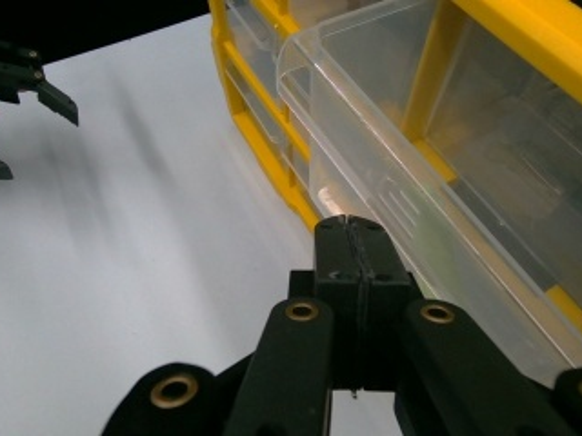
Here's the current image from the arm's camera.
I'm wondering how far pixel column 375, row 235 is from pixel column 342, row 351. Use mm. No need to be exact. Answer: Roughly 40 millimeters in a straight line.
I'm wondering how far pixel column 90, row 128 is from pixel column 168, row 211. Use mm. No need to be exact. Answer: Roughly 169 millimeters in a straight line.
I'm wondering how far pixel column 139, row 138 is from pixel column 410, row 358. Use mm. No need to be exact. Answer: Roughly 480 millimeters in a straight line.
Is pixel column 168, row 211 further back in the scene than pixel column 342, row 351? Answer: yes
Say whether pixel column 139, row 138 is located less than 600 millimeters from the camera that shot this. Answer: yes
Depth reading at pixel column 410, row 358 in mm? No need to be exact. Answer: I'd say 70 millimeters.
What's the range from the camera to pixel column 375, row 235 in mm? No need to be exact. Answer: Its depth is about 113 millimeters.
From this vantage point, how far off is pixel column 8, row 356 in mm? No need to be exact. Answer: It's 364 millimeters away.
